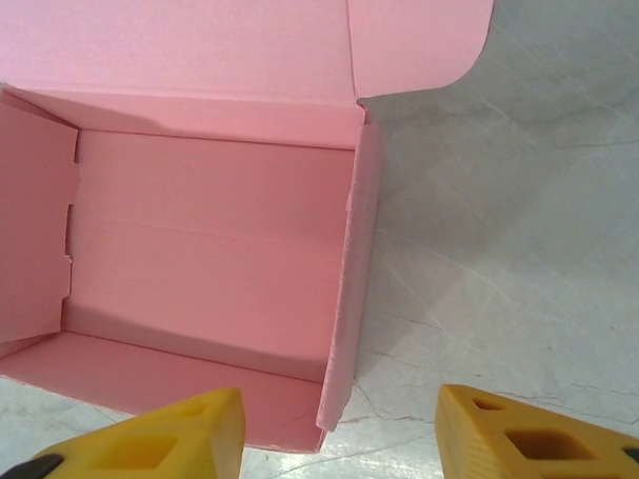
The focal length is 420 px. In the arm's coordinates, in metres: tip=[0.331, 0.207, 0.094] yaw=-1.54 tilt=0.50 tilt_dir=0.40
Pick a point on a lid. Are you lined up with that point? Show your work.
Lid: pixel (312, 52)
Spot straight below the gripper: (375, 339)
Gap right in the picture ≈ -0.012 m
Gap up in the picture ≈ 0.095 m
Picture right, in the arm's axes = (cos(yaw), sin(yaw)) = (cos(-1.54), sin(-1.54)) = (0.031, -1.000)
Picture up, in the arm's axes = (-sin(yaw), cos(yaw)) = (1.000, 0.031)
Move = gap right · picture right + gap up · picture up = -0.012 · (0.031, -1.000) + 0.095 · (1.000, 0.031) = (0.095, 0.015) m
Goal = tip + move = (0.331, 0.207) + (0.095, 0.015) = (0.426, 0.222) m
Length of the move = √(0.095² + 0.015²) = 0.096 m
Lined up (within 0.02 m)? 0.096 ≥ 0.02, so no
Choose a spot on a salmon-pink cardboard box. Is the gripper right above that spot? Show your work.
Salmon-pink cardboard box: pixel (191, 146)
Spot straight below the gripper: (375, 339)
Gap right in the picture ≈ -0.082 m
Gap up in the picture ≈ 0.085 m
Picture right, in the arm's axes = (cos(yaw), sin(yaw)) = (cos(-1.54), sin(-1.54)) = (0.031, -1.000)
Picture up, in the arm's axes = (-sin(yaw), cos(yaw)) = (1.000, 0.031)
Move = gap right · picture right + gap up · picture up = -0.082 · (0.031, -1.000) + 0.085 · (1.000, 0.031) = (0.082, 0.085) m
Goal = tip + move = (0.331, 0.207) + (0.082, 0.085) = (0.413, 0.292) m
Length of the move = √(0.082² + 0.085²) = 0.118 m
Lined up (within 0.02 m)? 0.118 ≥ 0.02, so no
